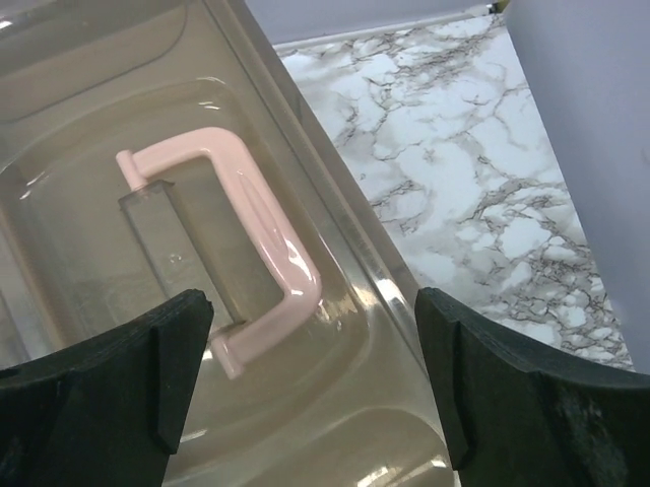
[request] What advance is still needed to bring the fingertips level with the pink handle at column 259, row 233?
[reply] 47 millimetres
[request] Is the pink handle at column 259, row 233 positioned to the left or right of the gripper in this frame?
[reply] left
